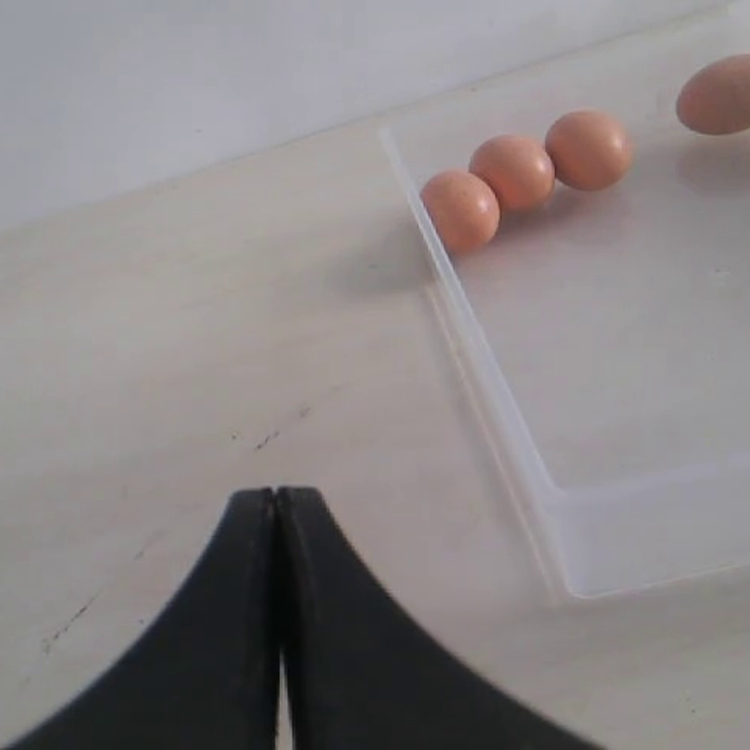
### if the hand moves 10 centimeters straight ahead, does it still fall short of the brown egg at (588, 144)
Yep

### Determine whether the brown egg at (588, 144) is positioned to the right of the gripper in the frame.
Yep

